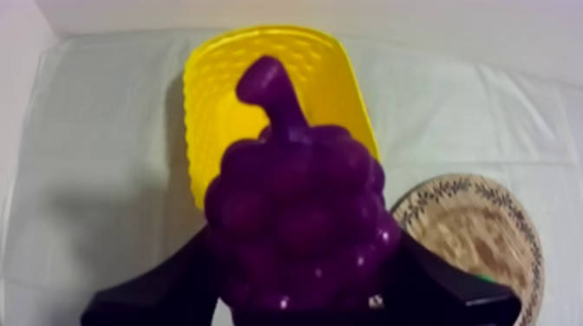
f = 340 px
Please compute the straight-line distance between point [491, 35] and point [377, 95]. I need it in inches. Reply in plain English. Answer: The 3D distance between point [491, 35] and point [377, 95] comes to 10.0 in.
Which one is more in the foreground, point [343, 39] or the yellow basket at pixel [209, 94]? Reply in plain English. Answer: In the depth comparison of point [343, 39] and the yellow basket at pixel [209, 94], the closer one is the yellow basket at pixel [209, 94].
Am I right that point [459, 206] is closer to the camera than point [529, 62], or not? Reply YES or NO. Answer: YES
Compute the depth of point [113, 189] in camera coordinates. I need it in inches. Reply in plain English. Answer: Point [113, 189] is at a depth of 15.9 in.
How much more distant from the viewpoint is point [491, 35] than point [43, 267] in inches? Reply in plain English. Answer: Point [491, 35] is more remote from the camera than point [43, 267] by 5.3 in.
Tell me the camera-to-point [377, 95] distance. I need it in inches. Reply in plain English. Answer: From the lens, point [377, 95] is about 19.6 in away.
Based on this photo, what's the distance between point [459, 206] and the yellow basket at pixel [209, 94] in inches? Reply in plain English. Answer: Measured in 3D, the distance from point [459, 206] to the yellow basket at pixel [209, 94] is 15.2 in.
